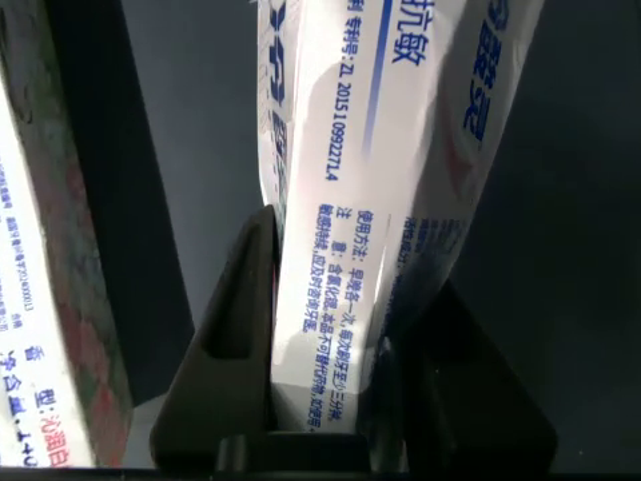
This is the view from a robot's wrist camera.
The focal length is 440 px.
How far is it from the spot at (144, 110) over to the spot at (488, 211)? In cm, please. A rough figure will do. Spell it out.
Fourteen centimetres

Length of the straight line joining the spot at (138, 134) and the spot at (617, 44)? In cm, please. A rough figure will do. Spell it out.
Twenty centimetres

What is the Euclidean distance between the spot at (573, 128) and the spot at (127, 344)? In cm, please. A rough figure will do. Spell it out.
Twenty centimetres

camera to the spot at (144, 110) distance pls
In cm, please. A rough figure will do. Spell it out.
Fifteen centimetres

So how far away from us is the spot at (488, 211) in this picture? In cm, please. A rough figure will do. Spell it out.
Eighteen centimetres

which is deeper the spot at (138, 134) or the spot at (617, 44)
The spot at (617, 44)

